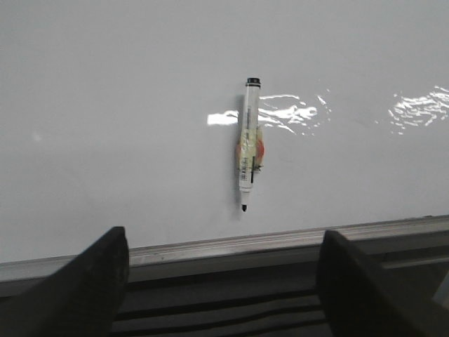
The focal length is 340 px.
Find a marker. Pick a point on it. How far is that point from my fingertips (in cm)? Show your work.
Where the fingertips would meet: pixel (223, 252), depth ≈ 11.6 cm
Marker: pixel (247, 165), depth ≈ 34.5 cm
Forward = object depth − fingertip depth = 34.5 − 11.6 = 22.9 cm
Right of the fingertips ≈ 2.3 cm
Down from the fingertips ≈ -2.2 cm
Distance = √(forward² + right² + down²) = √(22.9² + 2.3² + (-2.2)²) = 23.1 cm
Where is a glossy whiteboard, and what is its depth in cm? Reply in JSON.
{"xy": [122, 91], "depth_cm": 35.3}
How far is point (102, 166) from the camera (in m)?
0.353
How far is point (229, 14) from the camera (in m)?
0.361
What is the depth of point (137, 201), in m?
0.358
